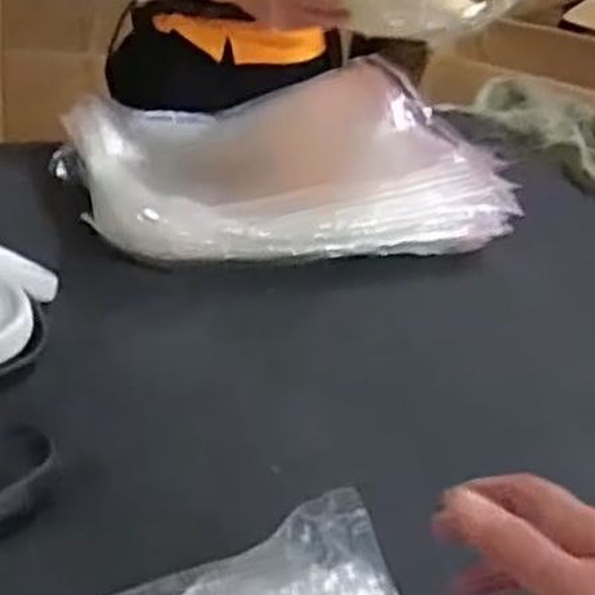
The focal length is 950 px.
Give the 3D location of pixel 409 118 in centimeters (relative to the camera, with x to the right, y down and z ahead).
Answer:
(12.9, -21.1, 110.3)

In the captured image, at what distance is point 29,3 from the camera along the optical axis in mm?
2364

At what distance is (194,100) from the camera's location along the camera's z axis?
1.176 meters

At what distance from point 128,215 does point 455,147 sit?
39.2 cm

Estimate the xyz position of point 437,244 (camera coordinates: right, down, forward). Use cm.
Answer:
(13.7, -5.4, 94.6)

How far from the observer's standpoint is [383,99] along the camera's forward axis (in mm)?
1125

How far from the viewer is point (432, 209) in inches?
36.89

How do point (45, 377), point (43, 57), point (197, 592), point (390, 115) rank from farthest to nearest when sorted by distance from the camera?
point (43, 57) → point (390, 115) → point (45, 377) → point (197, 592)

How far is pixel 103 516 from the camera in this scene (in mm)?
651

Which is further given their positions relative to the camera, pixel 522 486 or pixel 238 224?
pixel 238 224

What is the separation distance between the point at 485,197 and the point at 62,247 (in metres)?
0.420

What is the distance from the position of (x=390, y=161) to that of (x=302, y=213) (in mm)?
161

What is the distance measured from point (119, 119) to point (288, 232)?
27.4 centimetres

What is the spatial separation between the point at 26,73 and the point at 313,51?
145.5 centimetres

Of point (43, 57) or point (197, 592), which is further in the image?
point (43, 57)

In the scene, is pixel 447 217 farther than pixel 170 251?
Yes

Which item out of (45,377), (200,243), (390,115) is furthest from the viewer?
(390,115)

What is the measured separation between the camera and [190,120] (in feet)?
3.515

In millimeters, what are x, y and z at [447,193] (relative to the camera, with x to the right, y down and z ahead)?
(146, -104, 942)

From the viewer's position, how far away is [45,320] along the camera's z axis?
772 millimetres

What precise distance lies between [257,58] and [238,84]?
72 mm

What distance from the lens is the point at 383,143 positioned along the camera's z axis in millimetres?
1050

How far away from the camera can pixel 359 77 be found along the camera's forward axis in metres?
1.157
